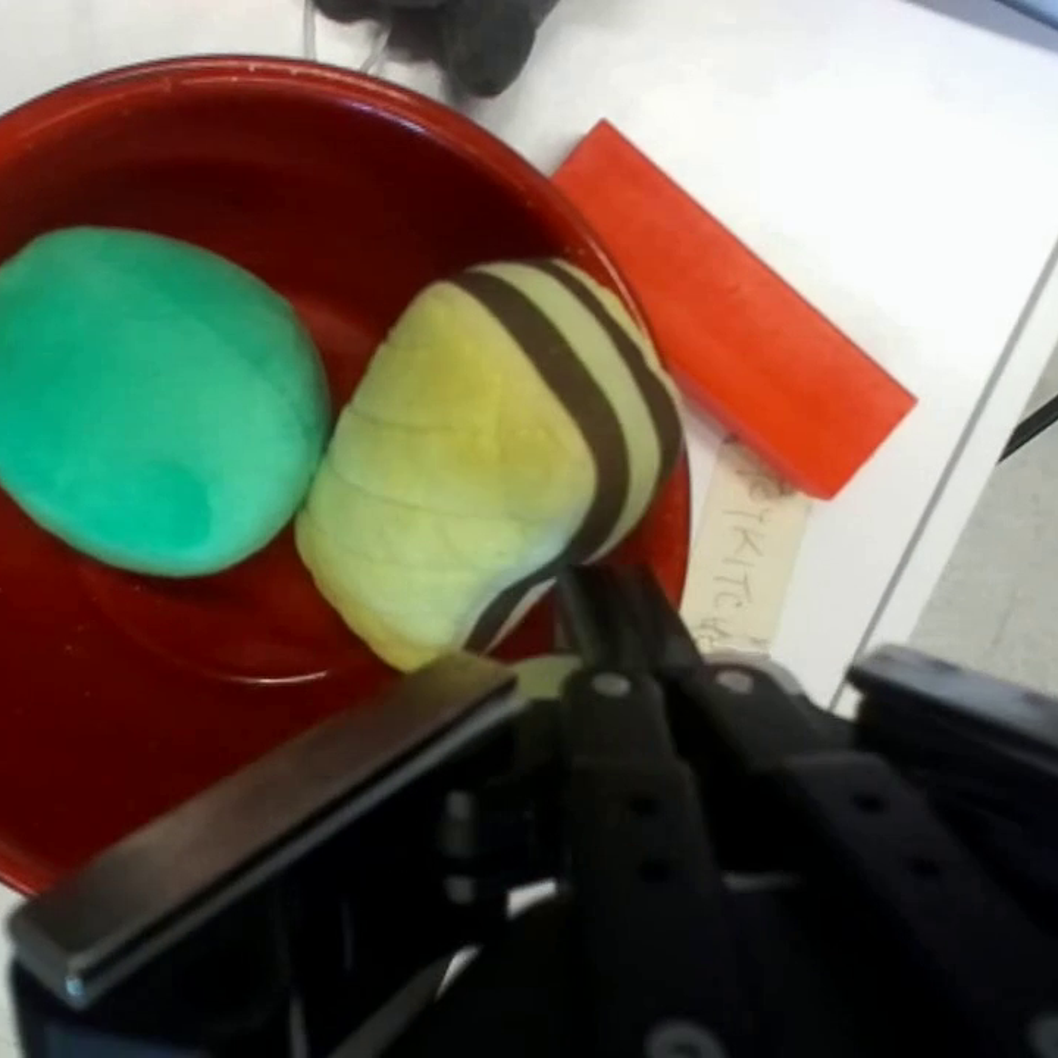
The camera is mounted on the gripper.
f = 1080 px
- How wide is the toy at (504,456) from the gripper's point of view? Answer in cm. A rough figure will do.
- 5 cm
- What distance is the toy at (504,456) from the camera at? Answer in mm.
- 160 mm
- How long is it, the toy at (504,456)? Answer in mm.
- 75 mm
